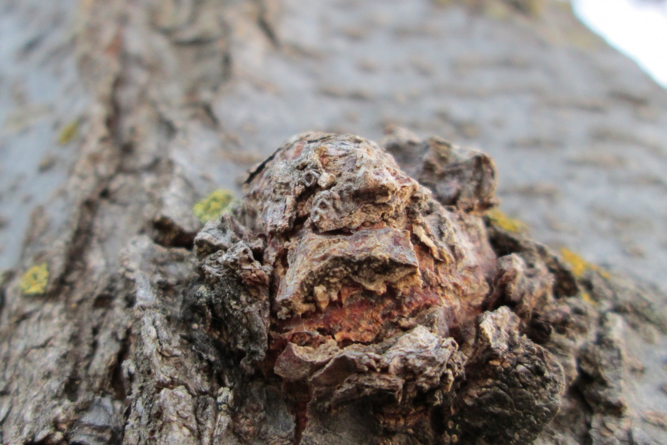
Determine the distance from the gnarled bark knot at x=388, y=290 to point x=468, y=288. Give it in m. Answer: ~0.018 m
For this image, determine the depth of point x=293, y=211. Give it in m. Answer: ~0.143 m
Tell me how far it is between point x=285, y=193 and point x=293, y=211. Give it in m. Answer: ~0.005 m
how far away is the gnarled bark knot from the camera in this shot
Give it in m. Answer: ~0.135 m
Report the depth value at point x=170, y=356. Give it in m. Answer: ~0.137 m
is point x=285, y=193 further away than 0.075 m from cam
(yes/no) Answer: yes
